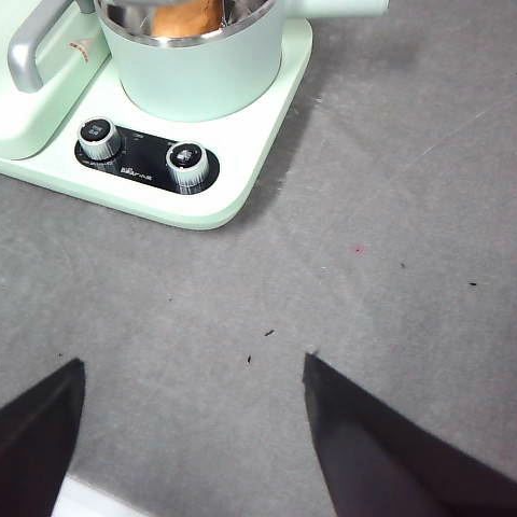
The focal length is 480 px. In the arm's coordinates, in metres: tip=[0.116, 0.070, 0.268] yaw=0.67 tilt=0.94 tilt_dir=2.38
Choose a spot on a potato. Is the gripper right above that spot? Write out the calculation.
Potato: pixel (185, 18)
Going straight down, the gripper lands at: (259, 493)
Error right in the image ≈ -0.027 m
Error up in the image ≈ 0.320 m
Image right, in the arm's axes = (cos(yaw), sin(yaw)) = (cos(0.67), sin(0.67)) = (0.784, 0.621)
Image up, in the arm's axes = (-sin(yaw), cos(yaw)) = (-0.621, 0.784)
Move = error right * image right + error up * image up = -0.027 * (0.784, 0.621) + 0.320 * (-0.621, 0.784) = (-0.220, 0.234) m
New position = tip + move = (0.116, 0.070) + (-0.220, 0.234) = (-0.104, 0.304) m
Length of the move = sqrt((-0.220)^2 + 0.234^2) = 0.321 m
Lined up (within 0.02 m)? 0.321 >= 0.02, so no
